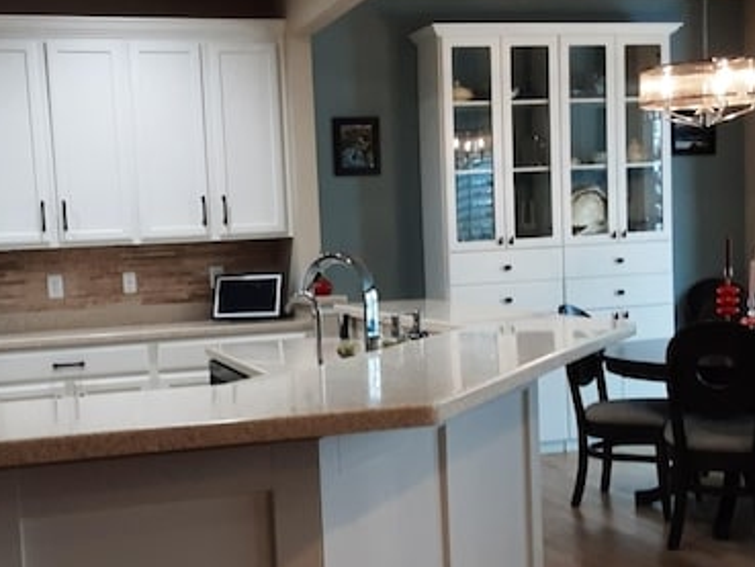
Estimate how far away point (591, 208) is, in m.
5.582
